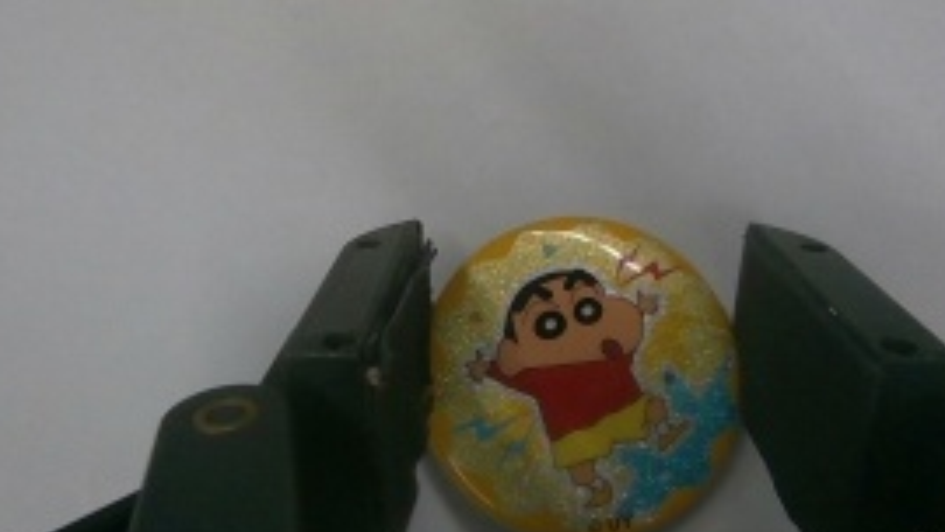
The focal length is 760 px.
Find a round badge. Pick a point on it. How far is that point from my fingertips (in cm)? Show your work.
Where the fingertips would meet: pixel (566, 288), depth ≈ 11.2 cm
Round badge: pixel (582, 341), depth ≈ 8.7 cm
Ahead = object depth − fingertip depth = 8.7 − 11.2 = -2.5 cm
Right of the fingertips ≈ 0.0 cm
Down from the fingertips ≈ 0.5 cm
Straight-line distance = √(ahead² + right² + down²) = √((-2.5)² + 0.0² + 0.5²) = 2.5 cm
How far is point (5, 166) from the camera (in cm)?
12.4
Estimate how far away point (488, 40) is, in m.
0.132
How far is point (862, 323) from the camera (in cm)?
7.1
